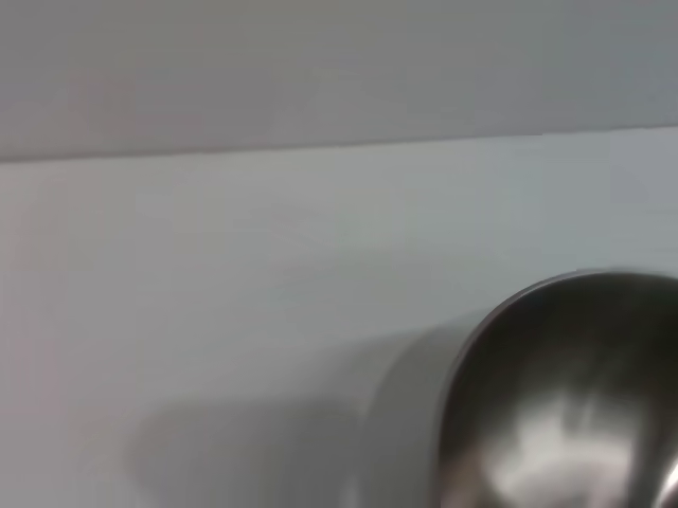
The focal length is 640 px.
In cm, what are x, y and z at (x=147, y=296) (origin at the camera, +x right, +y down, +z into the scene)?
(-10.2, 2.2, 36.0)

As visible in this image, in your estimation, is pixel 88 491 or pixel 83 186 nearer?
pixel 88 491

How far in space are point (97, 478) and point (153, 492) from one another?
2.6cm

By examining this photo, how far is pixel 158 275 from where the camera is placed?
14.55 inches

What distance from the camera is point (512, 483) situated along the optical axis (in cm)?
30.5

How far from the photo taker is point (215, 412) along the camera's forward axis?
0.322 meters

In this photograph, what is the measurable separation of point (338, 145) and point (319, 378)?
17.4 cm

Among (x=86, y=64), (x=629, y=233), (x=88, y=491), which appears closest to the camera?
(x=88, y=491)

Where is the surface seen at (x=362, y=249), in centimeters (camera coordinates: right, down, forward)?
(1.9, -0.5, 39.4)

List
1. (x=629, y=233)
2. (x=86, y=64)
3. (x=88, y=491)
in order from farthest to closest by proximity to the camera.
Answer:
(x=629, y=233) → (x=86, y=64) → (x=88, y=491)

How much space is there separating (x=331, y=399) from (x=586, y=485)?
5.04 inches

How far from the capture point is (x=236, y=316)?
0.357 metres

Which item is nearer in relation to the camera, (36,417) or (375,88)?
(36,417)

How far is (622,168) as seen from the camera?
0.453 metres

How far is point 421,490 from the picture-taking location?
309 mm

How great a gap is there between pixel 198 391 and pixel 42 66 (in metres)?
0.194

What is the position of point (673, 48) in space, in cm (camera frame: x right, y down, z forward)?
(21.8, -13.4, 41.6)

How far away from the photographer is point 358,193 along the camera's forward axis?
1.381 feet

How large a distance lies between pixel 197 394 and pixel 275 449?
4.9 centimetres

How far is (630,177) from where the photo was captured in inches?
17.68

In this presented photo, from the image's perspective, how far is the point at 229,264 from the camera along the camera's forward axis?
37.9cm

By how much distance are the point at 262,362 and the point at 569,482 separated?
0.161 m

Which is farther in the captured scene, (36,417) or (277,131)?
(277,131)
